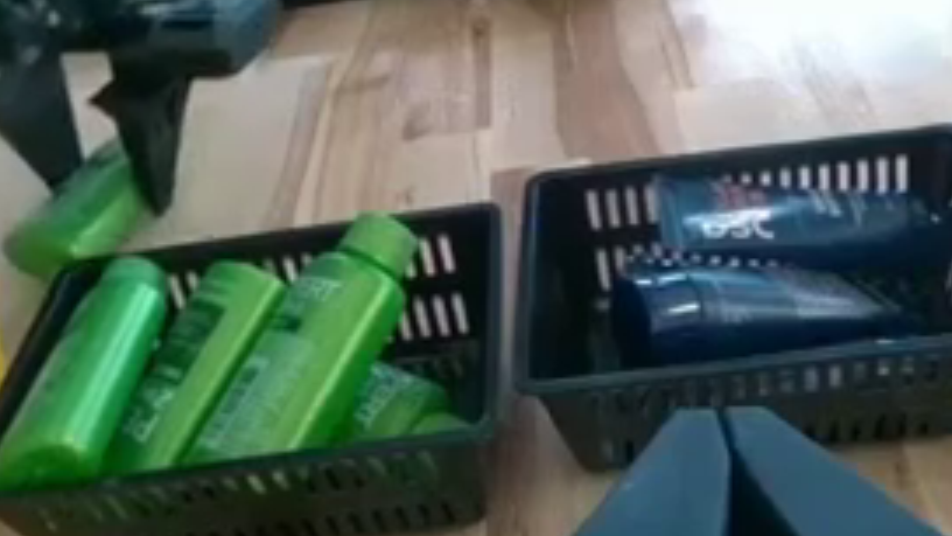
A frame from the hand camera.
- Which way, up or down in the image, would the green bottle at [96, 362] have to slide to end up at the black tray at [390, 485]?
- Down
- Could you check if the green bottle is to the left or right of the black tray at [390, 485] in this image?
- Left
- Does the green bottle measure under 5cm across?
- Yes
